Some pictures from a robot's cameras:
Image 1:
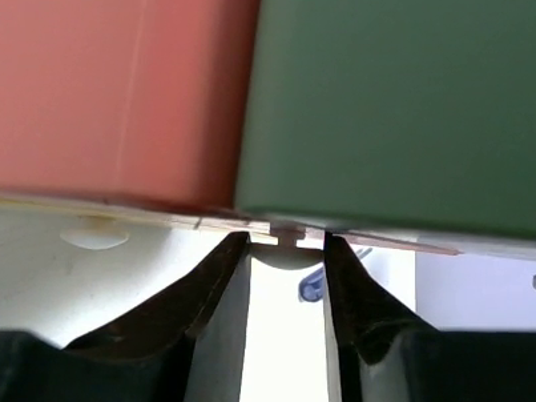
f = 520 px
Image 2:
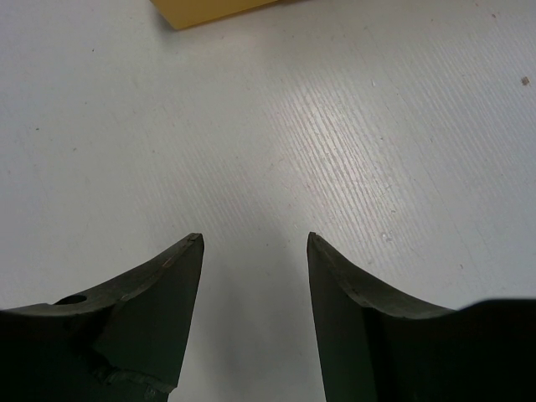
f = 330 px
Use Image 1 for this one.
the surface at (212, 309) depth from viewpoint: 9.3 centimeters
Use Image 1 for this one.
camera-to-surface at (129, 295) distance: 25.4 centimeters
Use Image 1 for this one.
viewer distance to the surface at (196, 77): 5.8 centimeters
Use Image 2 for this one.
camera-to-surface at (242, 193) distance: 26.8 centimeters
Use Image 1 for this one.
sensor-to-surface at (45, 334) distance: 21.5 centimeters
